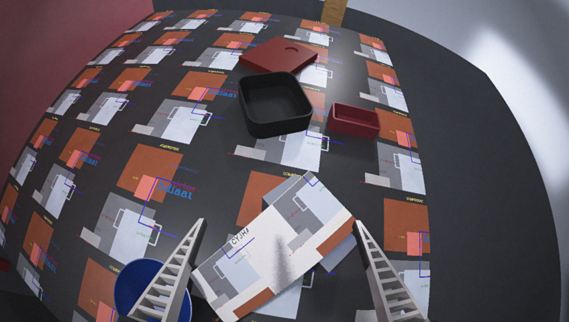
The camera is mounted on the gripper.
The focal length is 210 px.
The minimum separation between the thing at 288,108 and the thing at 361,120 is 1.6 in.
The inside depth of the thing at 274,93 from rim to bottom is 1.6 in.
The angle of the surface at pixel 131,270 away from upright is 26 deg.
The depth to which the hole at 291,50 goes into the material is 0.2 in.
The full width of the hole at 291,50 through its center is 1.5 in.
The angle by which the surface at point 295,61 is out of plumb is 90 deg.
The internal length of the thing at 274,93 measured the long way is 5.6 in.
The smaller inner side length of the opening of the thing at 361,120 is 1.8 in.
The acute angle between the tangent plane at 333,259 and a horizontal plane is 0 deg.
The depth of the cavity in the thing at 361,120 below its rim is 1.3 in.
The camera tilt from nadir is 32 deg.
